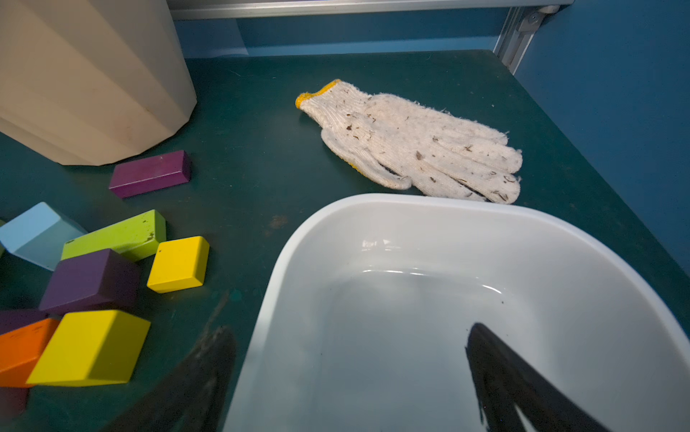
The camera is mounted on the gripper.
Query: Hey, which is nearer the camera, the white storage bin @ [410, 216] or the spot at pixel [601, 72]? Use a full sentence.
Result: Between the spot at pixel [601, 72] and the white storage bin @ [410, 216], the nearer to the camera turns out to be the white storage bin @ [410, 216].
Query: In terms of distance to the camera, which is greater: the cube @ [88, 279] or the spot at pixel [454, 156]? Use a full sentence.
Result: Of the two, the cube @ [88, 279] and the spot at pixel [454, 156], the farther is the spot at pixel [454, 156].
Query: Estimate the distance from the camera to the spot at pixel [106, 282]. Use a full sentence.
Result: Along the camera's viewing axis, the spot at pixel [106, 282] is 5.8 in out.
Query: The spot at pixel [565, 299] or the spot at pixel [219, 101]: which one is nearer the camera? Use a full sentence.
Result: Measured from the camera, the closer of the spot at pixel [565, 299] and the spot at pixel [219, 101] is the spot at pixel [565, 299].
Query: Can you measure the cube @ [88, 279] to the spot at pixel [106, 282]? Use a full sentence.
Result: A string stretched from the cube @ [88, 279] to the spot at pixel [106, 282] would measure 0.3 in.
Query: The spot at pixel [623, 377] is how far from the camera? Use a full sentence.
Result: Judging by eye, the spot at pixel [623, 377] is 4.2 in from the camera.
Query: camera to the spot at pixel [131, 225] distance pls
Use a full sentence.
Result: Relative to the camera, the spot at pixel [131, 225] sits at a depth of 7.2 in.
